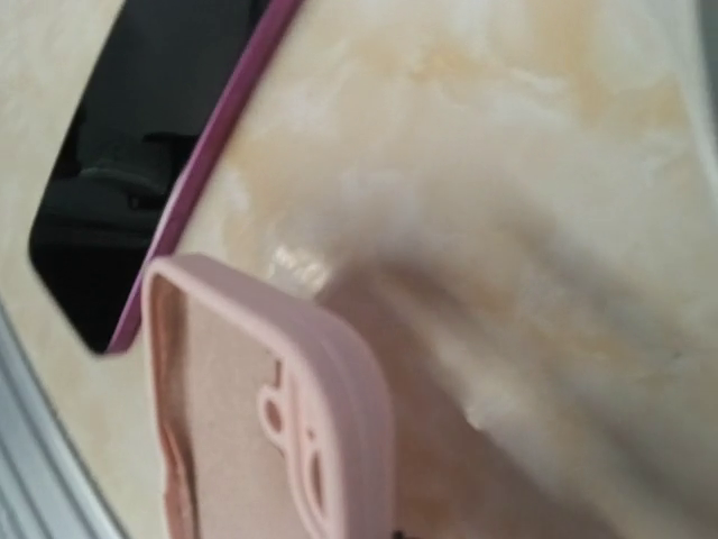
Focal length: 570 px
Could you work out the distance between the point at (27, 247) and the point at (350, 282) in mm? A rough figure will do. Format: JSON
=> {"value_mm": 144}
Which of the point at (70, 90) and the point at (143, 468) is at the front, depth-wise? Format: JSON
=> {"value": "point at (143, 468)"}
What's the distance to the point at (705, 345) from the camera position in mm? A rough figure will do. Format: JSON
=> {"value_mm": 101}
